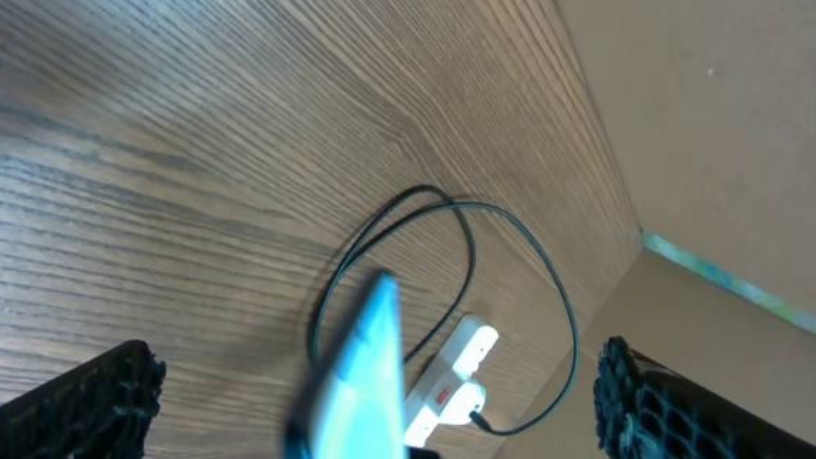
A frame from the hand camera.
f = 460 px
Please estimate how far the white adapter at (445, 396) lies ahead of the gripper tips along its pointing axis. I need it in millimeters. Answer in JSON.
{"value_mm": 266}
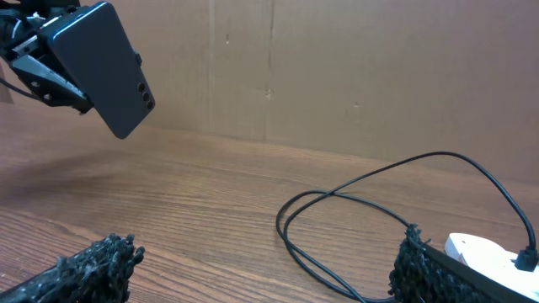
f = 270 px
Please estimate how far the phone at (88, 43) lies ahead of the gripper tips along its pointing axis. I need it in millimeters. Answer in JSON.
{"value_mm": 217}
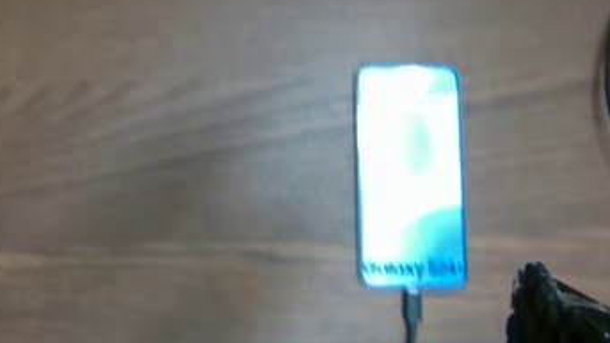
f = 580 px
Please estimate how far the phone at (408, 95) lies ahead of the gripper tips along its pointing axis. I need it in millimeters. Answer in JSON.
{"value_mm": 308}
